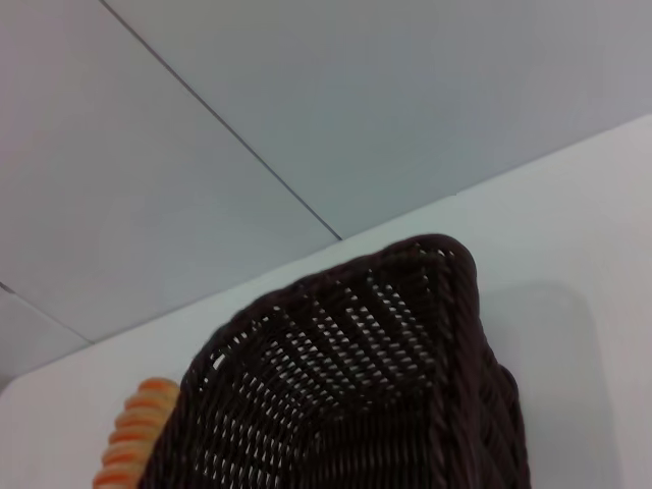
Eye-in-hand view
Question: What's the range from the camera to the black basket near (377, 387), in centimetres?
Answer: Approximately 36.3 centimetres.

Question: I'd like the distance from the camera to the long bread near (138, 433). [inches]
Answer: Approximately 18.7 inches.

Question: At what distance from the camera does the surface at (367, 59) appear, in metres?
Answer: Approximately 0.406 metres.

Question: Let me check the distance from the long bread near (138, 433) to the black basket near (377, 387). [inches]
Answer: Approximately 8.5 inches.

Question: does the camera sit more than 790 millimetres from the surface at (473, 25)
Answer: No.

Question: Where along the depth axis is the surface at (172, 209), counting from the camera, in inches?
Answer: Approximately 21.4 inches.

